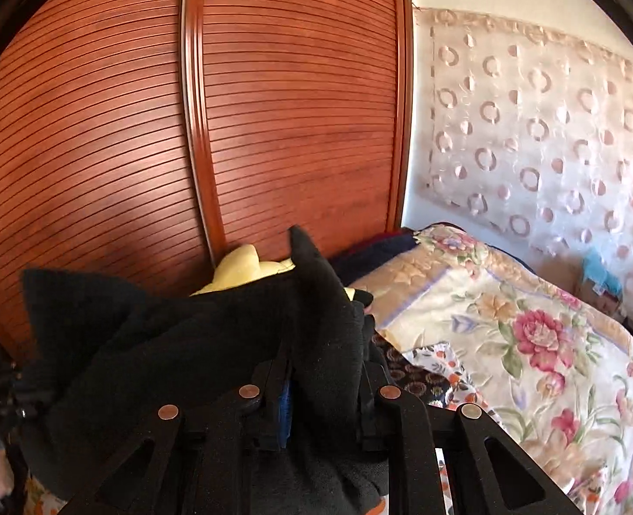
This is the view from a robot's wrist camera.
Range to pixel <144, 157>, in centimeters? A rough figure will do. Digits only.
Answer:
48
Give the depth of pixel <275, 259> relative to the camera. [centimeters] A rough figure will do. Digits only.
Answer:
87
What's the depth to pixel <286, 194>, in centimeters? A rough figure will do. Digits only.
Answer:
79
Estimate how far from the lens pixel <97, 180> is. [centimeters] A rough figure will do. Digits only.
Answer:
43
How far from the camera would you say pixel <264, 208> is, in centimeters? A rough figure will do. Digits only.
Answer:
76
